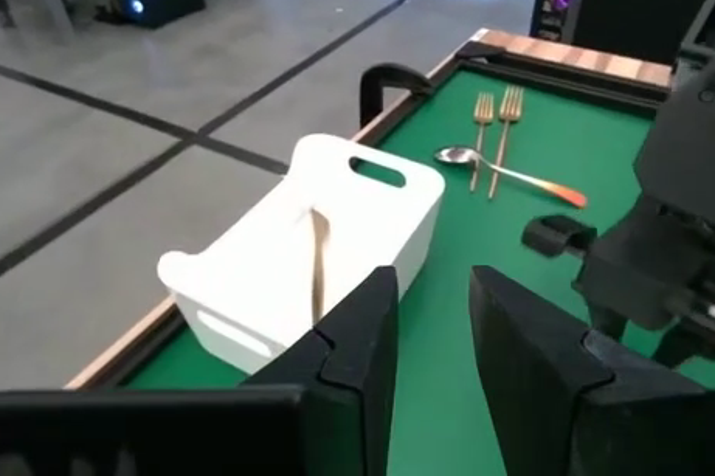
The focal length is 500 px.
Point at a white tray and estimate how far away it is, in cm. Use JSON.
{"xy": [239, 284], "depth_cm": 39.6}
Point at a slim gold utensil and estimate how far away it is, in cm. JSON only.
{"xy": [484, 101], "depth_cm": 66.4}
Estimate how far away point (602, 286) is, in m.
0.27
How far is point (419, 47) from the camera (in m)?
2.88
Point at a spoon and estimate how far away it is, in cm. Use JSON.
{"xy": [453, 155], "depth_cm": 55.7}
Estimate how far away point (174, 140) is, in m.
2.15
